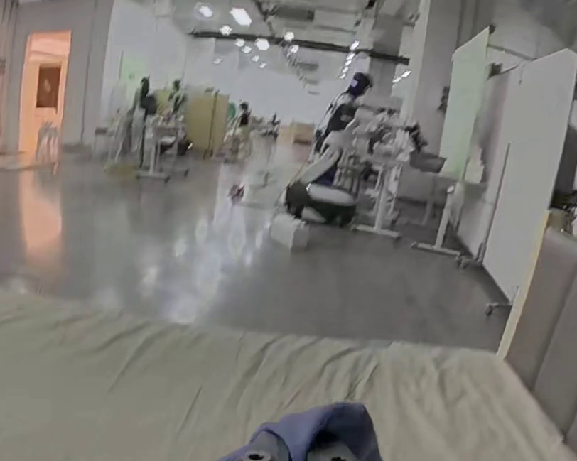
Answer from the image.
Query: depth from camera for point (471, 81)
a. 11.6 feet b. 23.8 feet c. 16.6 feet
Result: a
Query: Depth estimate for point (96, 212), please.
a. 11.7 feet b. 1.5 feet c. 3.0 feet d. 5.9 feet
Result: a
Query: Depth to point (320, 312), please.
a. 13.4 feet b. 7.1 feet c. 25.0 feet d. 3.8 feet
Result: b
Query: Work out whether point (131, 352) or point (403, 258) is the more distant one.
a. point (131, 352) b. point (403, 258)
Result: b
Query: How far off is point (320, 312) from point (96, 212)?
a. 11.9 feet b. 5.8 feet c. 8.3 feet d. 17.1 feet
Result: c
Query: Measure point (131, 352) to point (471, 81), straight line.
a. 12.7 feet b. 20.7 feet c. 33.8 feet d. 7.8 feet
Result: a
